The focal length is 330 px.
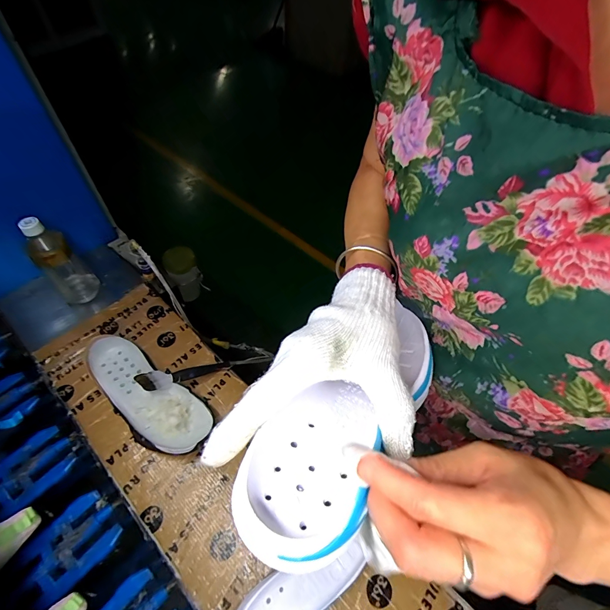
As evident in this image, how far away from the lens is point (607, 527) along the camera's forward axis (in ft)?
0.584

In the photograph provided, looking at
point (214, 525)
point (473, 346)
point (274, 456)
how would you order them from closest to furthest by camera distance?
point (274, 456)
point (473, 346)
point (214, 525)

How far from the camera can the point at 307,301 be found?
2402 mm

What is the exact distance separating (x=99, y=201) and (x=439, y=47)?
32.41 inches

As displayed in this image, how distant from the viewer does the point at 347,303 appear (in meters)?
0.257

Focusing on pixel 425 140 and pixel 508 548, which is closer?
pixel 508 548

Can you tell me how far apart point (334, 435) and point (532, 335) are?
0.134 metres

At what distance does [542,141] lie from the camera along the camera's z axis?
14.4 centimetres

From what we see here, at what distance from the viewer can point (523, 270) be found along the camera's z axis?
17.4 cm

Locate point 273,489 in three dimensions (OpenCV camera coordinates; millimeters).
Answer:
(-19, 110, 199)

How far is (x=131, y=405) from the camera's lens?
0.544 metres

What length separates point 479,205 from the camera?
0.580 ft

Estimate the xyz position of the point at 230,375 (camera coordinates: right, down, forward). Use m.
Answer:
(-0.134, 0.127, 0.601)

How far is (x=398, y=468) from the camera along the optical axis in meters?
0.165

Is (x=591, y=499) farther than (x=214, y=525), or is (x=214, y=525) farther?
(x=214, y=525)

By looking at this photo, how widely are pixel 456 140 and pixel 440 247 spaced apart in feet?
0.188

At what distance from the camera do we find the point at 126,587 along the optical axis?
0.458m

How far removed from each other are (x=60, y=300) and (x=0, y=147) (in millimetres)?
284

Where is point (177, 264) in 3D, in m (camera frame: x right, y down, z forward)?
(-0.306, -0.096, 0.801)

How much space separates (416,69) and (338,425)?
0.230m

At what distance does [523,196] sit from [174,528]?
1.820 feet

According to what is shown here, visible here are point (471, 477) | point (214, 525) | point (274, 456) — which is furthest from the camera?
point (214, 525)
